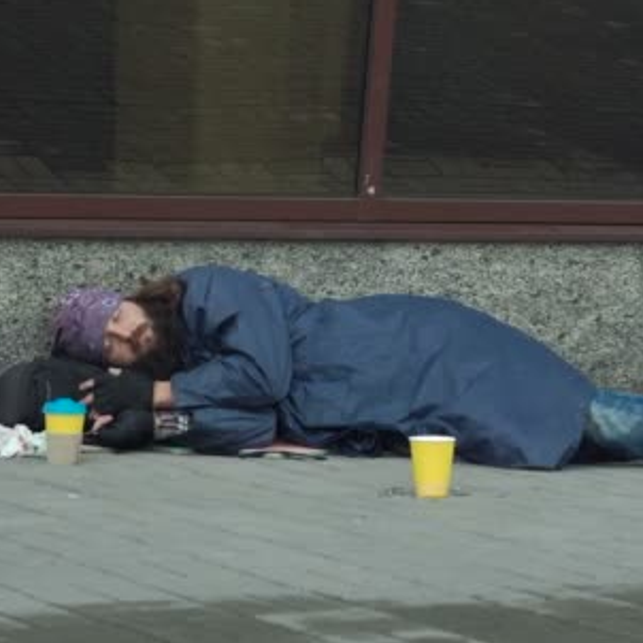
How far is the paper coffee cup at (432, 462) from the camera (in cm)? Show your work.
Edges: (432, 434), (432, 498)
Actual size ≈ 19.3 cm
Size in the image = 498 − 434 = 64 px
Focal length ≈ 2430 px
Depth = focal length × actual size ÷ size in the image = 2430 × 19.3 ÷ 64 = 732.8 cm
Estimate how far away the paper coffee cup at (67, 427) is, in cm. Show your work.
Edges: (64, 397), (64, 464)
Actual size ≈ 21.7 cm
Size in the image = 464 − 397 = 67 px
Depth = focal length × actual size ÷ size in the image = 2430 × 21.7 ÷ 67 = 787.0 cm
